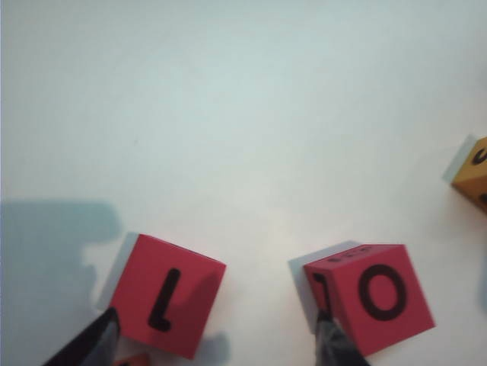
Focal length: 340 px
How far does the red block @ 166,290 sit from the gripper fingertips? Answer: approx 4.0 in
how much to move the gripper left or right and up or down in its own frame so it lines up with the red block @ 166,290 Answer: The alignment correction needed for the red block @ 166,290 in the tool frame is 1.5 in left and 2.4 in down.
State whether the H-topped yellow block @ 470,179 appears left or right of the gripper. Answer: Pretty sure it's right.
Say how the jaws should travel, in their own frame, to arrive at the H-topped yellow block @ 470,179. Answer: It's 7.1 in right, 1.9 in down and 6.9 in forward in the gripper's frame.
